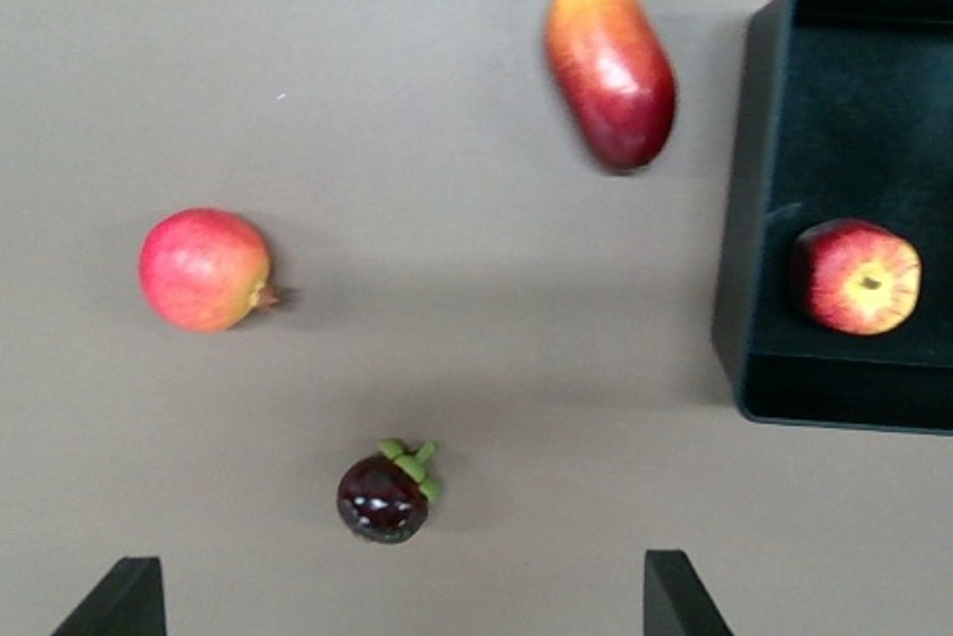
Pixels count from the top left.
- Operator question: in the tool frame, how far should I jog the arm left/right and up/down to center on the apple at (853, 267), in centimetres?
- 23.7 centimetres to the right, then 3.4 centimetres up
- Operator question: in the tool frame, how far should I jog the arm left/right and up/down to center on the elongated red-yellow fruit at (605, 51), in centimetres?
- 9.2 centimetres to the right, then 15.6 centimetres up
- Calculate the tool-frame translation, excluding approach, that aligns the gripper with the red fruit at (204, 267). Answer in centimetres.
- 14.3 centimetres to the left, then 3.2 centimetres up
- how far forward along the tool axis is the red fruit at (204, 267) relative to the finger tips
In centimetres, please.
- 32.5 centimetres
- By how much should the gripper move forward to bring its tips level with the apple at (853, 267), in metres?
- 0.308 metres
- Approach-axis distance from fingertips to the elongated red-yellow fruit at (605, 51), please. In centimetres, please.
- 30.9 centimetres
